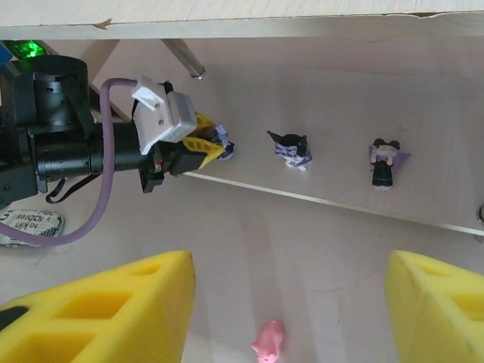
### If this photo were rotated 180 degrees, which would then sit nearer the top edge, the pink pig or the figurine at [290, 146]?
the pink pig

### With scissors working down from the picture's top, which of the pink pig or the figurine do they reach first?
the figurine

